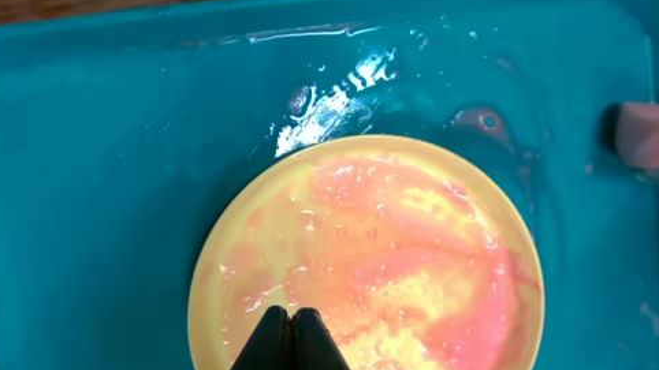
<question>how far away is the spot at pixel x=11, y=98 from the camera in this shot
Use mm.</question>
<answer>213 mm</answer>
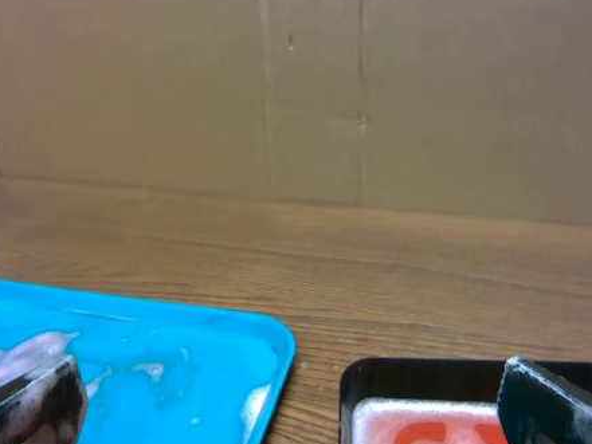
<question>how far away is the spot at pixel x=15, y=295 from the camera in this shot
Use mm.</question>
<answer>472 mm</answer>
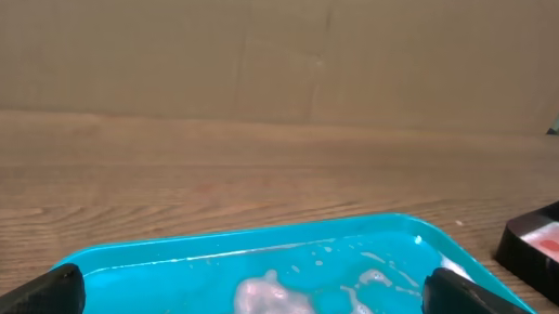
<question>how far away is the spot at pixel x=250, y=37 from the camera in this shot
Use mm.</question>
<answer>590 mm</answer>
